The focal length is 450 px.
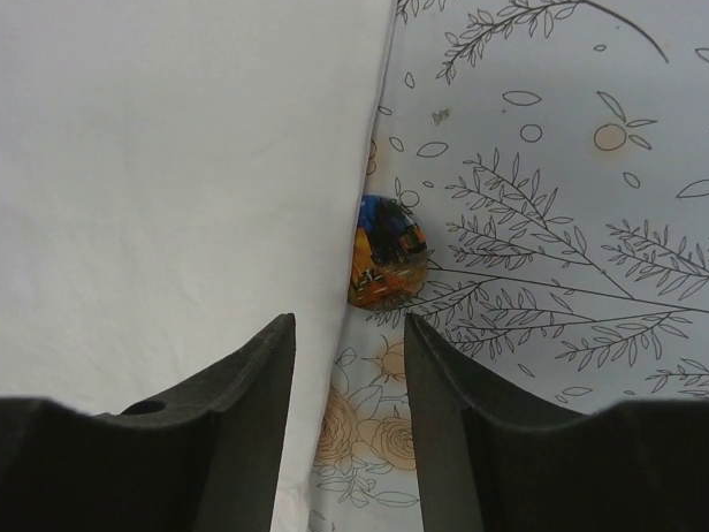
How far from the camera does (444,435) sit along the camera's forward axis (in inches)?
3.19

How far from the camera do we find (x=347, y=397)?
19.6 cm

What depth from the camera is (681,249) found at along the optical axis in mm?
136

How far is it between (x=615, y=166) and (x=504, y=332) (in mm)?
65

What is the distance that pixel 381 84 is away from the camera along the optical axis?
15.5cm

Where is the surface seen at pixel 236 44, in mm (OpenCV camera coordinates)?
(-45, -84, 171)

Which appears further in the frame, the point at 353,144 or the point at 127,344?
the point at 127,344

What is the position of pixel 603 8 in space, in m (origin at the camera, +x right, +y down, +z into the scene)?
(0.071, -0.073, 0.127)

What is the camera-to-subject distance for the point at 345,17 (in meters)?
0.15

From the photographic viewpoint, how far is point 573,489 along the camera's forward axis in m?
0.04

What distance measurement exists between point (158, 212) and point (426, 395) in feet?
0.52

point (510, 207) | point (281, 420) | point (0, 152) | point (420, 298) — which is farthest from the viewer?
point (0, 152)

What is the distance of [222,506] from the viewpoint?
6.9 centimetres

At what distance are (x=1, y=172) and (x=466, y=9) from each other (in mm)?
245

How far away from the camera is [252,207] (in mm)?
188

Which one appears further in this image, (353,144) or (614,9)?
(353,144)

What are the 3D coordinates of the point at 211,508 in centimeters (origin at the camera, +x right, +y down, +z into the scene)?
(-2.1, 3.6, 6.6)

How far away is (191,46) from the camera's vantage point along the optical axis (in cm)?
17.8

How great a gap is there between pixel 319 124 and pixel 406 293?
70 millimetres

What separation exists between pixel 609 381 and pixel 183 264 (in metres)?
0.18

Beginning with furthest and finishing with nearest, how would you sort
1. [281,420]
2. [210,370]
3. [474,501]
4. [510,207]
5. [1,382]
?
[1,382], [510,207], [281,420], [210,370], [474,501]

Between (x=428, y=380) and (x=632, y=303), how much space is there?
8.9 centimetres

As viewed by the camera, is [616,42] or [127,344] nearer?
[616,42]
